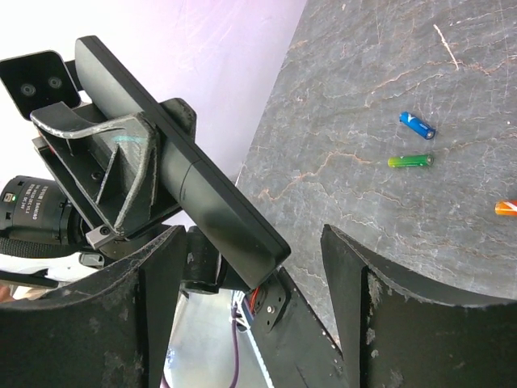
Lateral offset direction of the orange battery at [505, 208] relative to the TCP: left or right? right
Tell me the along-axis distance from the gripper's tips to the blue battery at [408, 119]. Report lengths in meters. 0.166 meters
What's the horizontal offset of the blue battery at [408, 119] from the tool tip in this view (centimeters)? right 15.1 centimeters
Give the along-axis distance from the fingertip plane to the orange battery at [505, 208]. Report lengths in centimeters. 4.6 centimeters
